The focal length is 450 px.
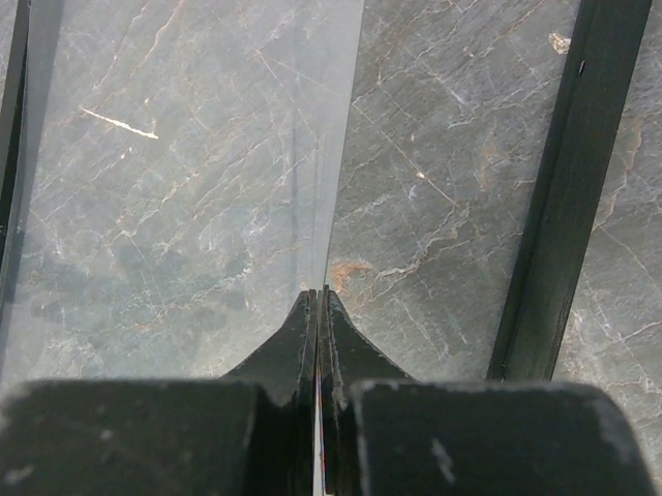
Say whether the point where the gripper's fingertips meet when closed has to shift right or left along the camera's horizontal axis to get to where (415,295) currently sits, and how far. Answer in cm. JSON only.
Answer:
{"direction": "right", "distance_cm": 4.0}

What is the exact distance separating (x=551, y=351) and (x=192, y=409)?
0.528 ft

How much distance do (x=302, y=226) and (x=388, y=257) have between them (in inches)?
1.73

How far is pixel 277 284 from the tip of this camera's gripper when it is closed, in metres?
0.07

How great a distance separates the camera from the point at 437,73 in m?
0.19

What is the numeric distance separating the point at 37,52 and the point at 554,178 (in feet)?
1.05

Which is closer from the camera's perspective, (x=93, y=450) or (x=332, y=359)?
(x=93, y=450)

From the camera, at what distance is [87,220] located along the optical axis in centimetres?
26.8

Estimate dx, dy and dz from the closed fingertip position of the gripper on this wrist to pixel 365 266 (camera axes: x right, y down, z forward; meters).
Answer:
(0.019, -0.009, 0.049)

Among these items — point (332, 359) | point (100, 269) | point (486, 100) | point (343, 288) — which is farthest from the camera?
point (100, 269)

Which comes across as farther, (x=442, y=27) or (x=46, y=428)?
(x=442, y=27)

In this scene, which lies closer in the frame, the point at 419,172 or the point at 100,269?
the point at 419,172

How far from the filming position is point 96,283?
0.866 feet

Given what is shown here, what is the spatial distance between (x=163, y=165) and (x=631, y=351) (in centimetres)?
23.2

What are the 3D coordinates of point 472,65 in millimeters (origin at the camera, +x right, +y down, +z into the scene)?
(58, -74, 183)

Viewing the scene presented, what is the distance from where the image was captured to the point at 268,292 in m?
0.22

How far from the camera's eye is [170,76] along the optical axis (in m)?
0.24

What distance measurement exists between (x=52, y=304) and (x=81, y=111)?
123 millimetres

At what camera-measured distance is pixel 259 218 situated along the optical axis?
0.723ft

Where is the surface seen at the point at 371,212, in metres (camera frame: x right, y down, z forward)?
(0.018, -0.016, 0.198)

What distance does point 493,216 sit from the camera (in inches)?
7.02

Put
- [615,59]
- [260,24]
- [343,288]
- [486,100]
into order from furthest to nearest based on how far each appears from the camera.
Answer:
[260,24] → [343,288] → [486,100] → [615,59]

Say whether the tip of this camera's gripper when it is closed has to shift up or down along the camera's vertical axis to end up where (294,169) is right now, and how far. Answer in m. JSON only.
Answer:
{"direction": "up", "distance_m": 0.055}

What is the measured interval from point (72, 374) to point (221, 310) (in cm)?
12.0

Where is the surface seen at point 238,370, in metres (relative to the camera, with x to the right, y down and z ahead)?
(-0.017, 0.023, 0.083)

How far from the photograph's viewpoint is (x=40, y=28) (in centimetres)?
28.9

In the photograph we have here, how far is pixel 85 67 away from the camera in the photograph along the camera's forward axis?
271mm
